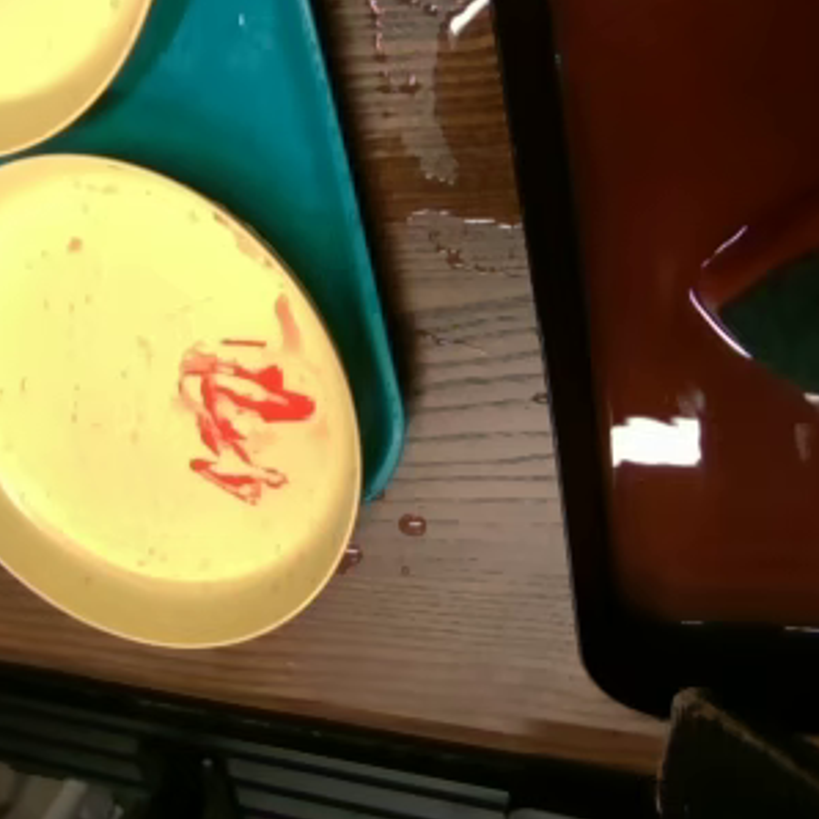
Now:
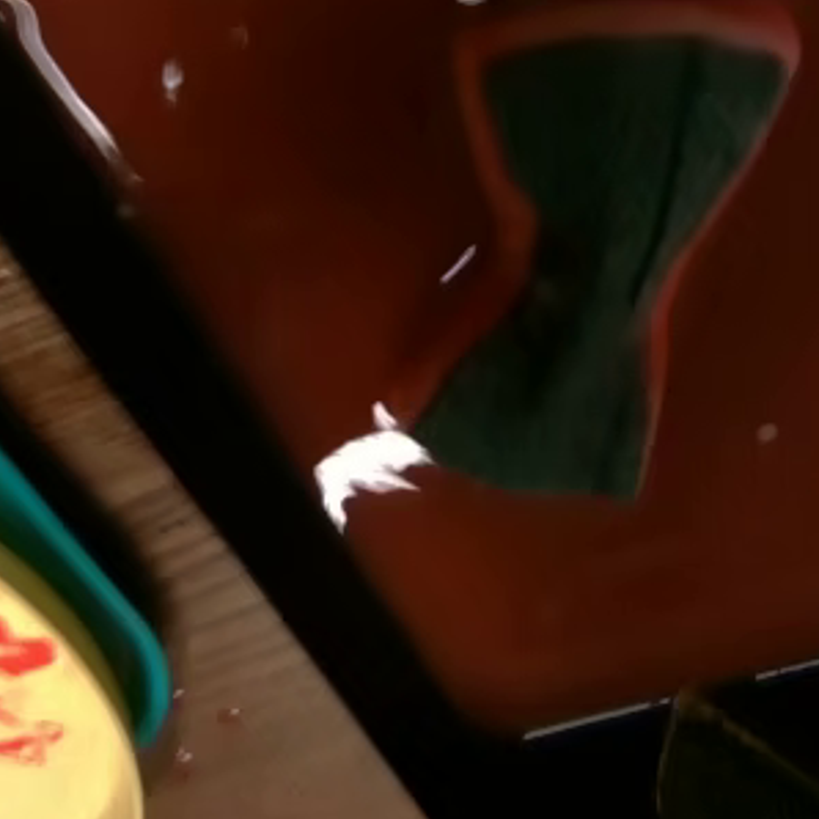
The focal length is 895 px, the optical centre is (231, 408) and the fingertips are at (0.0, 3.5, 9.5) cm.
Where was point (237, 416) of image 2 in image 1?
[569, 257]
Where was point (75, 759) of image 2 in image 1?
[284, 509]
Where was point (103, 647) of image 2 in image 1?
[358, 420]
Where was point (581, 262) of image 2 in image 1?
out of view
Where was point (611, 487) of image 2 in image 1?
out of view
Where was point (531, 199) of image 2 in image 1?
out of view
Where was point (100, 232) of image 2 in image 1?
[540, 67]
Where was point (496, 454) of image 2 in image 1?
[788, 347]
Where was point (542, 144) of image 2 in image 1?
out of view
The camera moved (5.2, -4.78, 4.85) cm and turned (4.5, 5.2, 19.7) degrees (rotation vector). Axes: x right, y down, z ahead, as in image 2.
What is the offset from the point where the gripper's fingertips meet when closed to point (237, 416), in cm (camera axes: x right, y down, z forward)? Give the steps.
In image 1: (569, 257)
Lens distortion: small
Corrected for the turn = (569, 257) rotated by (-4.5, -5.2, -19.7) degrees = (421, 243)
Parallax in x = 421 − 237 = 184 px
Pixels from centre = 421 − 231 = 190 px
Depth = (focal length × move right − pixels from centre × move ahead) / parallax = (895 × 5.2 − 190 × 4.85) / 184 = (4654 − 921.5) / 184 = 3732.5 / 184 = 20.3 cm
Right of the camera = (x − centre x) × depth / focal length = (237 − 231) × 20.3 / 895 = 0.1 cm
Down from the camera = (y − centre y) × depth / focal length = (416 − 408) × 20.3 / 895 = 0.2 cm
From the fingertips = (right, down, depth) − fingertips = (0.1, 0.2, 20.3) − (0.0, 3.5, 9.5) = (0.1, -3.3, 10.8) cm
Between the fingers? no
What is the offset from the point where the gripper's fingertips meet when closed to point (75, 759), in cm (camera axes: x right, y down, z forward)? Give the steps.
In image 1: (284, 509)
Lens distortion: small
Corrected for the turn = (284, 509) rotated by (-4.5, -5.2, -19.7) degrees = (248, 569)
Parallax in y = 569 − 759 = -190 px
Pixels from centre = 569 − 408 = 161 px
Depth = (focal length × move down − pixels from centre × move ahead) / parallax = (895 × (-4.78) − 161 × 4.85) / (-190) = (-4278.1 − 780.85) / (-190) = -5058.95 / (-190) = 26.6 cm
Right of the camera = (x − centre x) × depth / focal length = (75 − 231) × 26.6 / 895 = -4.6 cm
Down from the camera = (y − centre y) × depth / focal length = (759 − 408) × 26.6 / 895 = 10.4 cm
From the fingertips = (right, down, depth) − fingertips = (-4.6, 10.4, 26.6) − (0.0, 3.5, 9.5) = (-4.6, 6.9, 17.1) cm
Between the fingers? no
